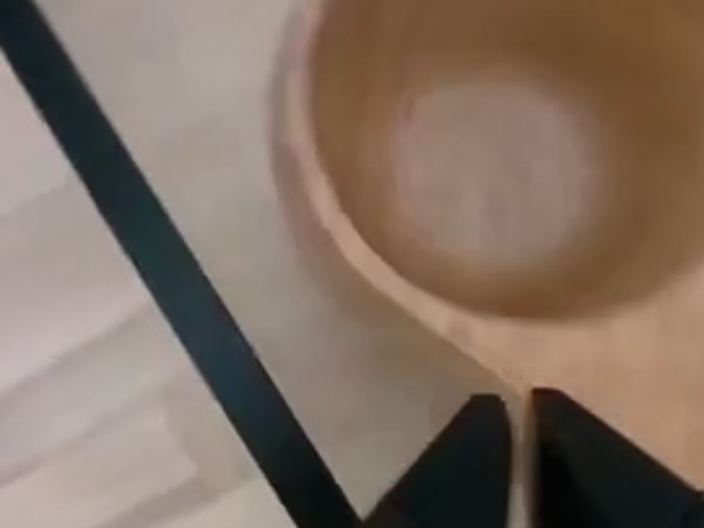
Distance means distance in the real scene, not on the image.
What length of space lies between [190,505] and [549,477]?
286mm

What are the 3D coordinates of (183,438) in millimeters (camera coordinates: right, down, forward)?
(-69, 72, 352)

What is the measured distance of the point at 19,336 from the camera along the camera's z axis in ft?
1.17

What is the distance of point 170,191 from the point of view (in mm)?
368

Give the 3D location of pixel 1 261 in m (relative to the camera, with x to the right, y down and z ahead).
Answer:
(-0.144, -0.001, 0.362)

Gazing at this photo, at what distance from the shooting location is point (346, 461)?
0.35 metres

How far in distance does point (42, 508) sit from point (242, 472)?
80mm

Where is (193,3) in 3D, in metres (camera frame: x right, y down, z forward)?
(-0.069, -0.115, 0.384)

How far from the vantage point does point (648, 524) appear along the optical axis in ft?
0.22

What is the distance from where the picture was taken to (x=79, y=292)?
0.36 meters

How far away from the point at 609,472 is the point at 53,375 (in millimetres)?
313

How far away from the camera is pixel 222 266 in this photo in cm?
36.3

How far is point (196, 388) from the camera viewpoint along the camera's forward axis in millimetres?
355

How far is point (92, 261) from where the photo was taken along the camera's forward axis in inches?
14.28

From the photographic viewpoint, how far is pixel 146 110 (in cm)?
37.5
